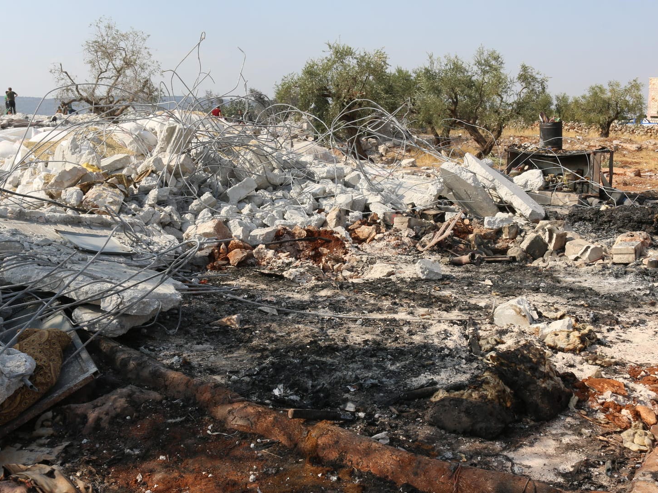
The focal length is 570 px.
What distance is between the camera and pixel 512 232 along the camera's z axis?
8640mm

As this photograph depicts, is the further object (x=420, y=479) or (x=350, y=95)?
(x=350, y=95)

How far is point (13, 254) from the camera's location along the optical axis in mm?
4572

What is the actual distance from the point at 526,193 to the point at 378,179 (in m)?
2.75

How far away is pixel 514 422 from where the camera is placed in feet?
11.7

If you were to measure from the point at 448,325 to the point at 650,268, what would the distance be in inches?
141

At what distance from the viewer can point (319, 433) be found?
10.3 ft

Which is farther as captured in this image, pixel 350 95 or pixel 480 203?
pixel 350 95

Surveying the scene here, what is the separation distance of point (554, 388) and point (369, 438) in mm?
1403

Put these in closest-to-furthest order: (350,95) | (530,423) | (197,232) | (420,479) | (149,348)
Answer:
(420,479) < (530,423) < (149,348) < (197,232) < (350,95)

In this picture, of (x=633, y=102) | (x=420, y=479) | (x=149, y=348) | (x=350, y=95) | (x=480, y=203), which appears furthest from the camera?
(x=633, y=102)

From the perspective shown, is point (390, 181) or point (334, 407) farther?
point (390, 181)

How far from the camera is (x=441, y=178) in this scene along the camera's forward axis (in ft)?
32.0

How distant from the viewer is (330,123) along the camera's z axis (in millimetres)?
18769

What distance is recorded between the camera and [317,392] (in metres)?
3.81

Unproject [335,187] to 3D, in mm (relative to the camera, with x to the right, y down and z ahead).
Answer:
(109, -1006, 9784)

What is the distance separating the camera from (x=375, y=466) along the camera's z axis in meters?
2.92

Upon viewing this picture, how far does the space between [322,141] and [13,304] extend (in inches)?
416

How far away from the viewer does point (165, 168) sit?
872cm

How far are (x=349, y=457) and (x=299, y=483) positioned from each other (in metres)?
0.31

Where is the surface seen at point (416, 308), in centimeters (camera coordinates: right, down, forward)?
(88, 63, 577)

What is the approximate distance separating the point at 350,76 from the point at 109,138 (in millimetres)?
9664

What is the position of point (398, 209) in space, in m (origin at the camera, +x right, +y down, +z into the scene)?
(1.12, -0.59, 9.25)
